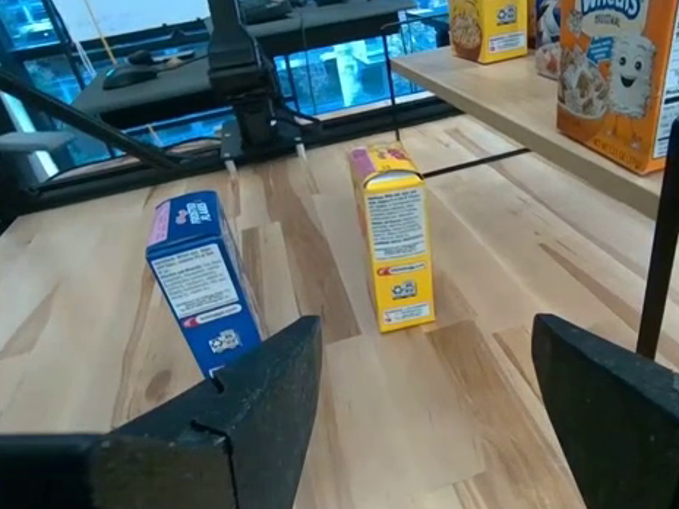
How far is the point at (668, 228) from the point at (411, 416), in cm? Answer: About 18.2 cm
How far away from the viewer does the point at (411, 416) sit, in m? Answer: About 0.291 m
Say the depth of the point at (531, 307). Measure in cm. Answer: About 34.9 cm
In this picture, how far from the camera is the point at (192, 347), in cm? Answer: About 30.9 cm
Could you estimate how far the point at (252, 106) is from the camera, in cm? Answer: About 71.4 cm
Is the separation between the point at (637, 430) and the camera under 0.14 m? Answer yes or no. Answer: Yes
